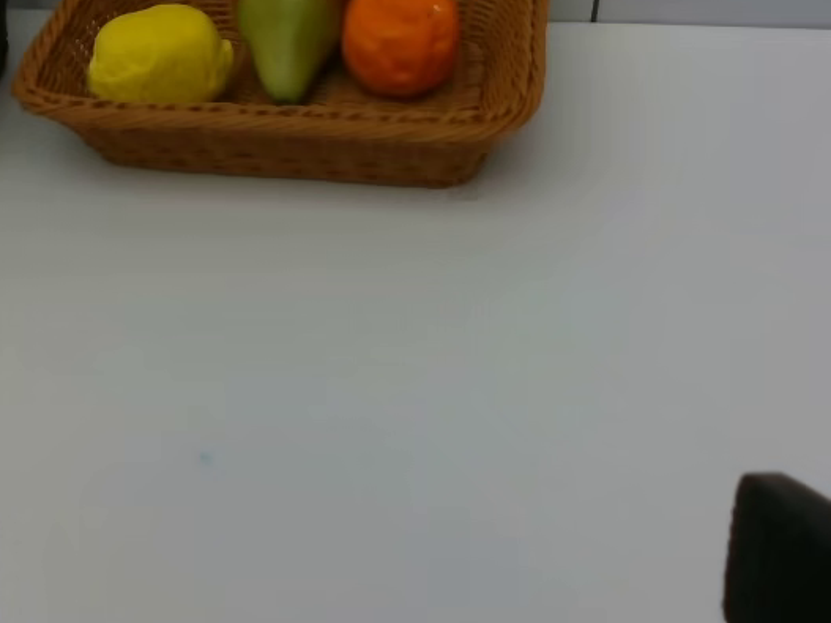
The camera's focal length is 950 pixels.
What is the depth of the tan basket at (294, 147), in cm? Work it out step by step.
Physical span ≈ 30.0 cm
Opposite edges: (25, 53), (545, 64)
Apparent span = √((545 − 25)² + (64 − 53)²) = 520 px
Depth = focal length × physical span ÷ apparent span = 950 × 30.0 ÷ 520 = 54.8 cm
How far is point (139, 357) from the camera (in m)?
0.492
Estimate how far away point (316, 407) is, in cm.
46.0
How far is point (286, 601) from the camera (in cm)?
39.4
